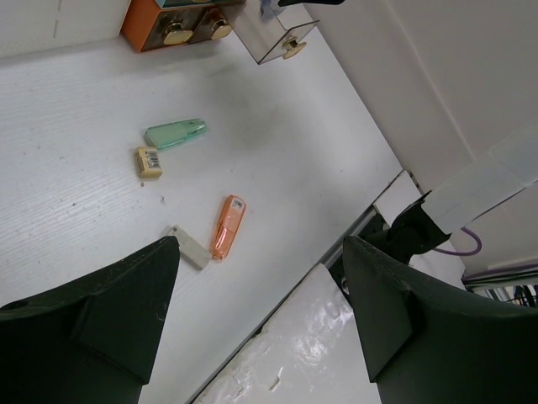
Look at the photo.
If you tore the picture into two strips with a vertical tear separating the yellowish eraser at (146, 156) from the orange highlighter at (234, 206), which strip would the yellowish eraser at (146, 156) be on, the right or left strip? Answer: Left
Reading the picture like a line of English text, which of the yellowish eraser at (146, 156) or the orange highlighter at (234, 206) would you reach first? Answer: The yellowish eraser
